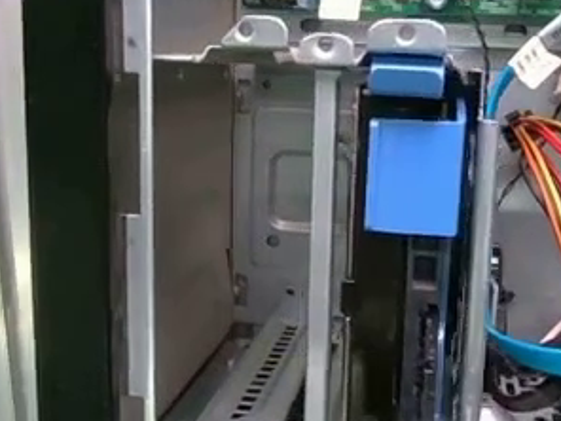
1. Check which of the low metal drive cage at pixel (275, 359) and the disk at pixel (410, 162) is farther from the camera.
Options: the disk | the low metal drive cage
the low metal drive cage
2. As seen in the photo, which lies farther from the camera: the point at (86, 73) or the point at (10, 61)?
Options: the point at (86, 73) | the point at (10, 61)
the point at (10, 61)
3. Estimate how far the point at (245, 4) lies from the low metal drive cage at pixel (275, 359) in the physical scene.
Options: 0.144 m | 0.241 m
0.144 m
4. When you look at this picture and think about how far things are from the camera, which would you say is nearer, the point at (245, 4) or the point at (82, 148)?
Options: the point at (245, 4) | the point at (82, 148)
the point at (82, 148)
